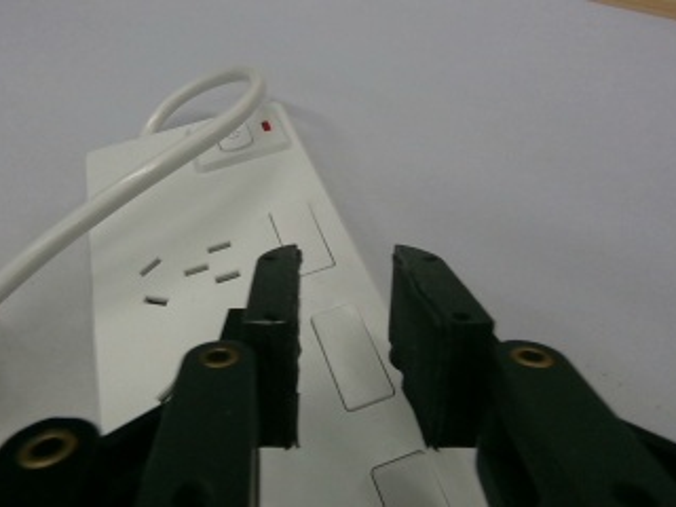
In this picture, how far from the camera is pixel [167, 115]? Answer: It's about 0.212 meters away.
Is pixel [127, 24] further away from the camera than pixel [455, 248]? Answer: Yes
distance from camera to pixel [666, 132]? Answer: Close to 0.215 meters.
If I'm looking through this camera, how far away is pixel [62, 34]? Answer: Estimated at 0.283 meters.
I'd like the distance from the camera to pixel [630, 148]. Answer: It's 0.209 meters away.
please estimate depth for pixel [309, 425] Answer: That's 0.115 meters.
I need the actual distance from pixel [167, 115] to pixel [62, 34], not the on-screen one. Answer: Just about 0.142 meters.
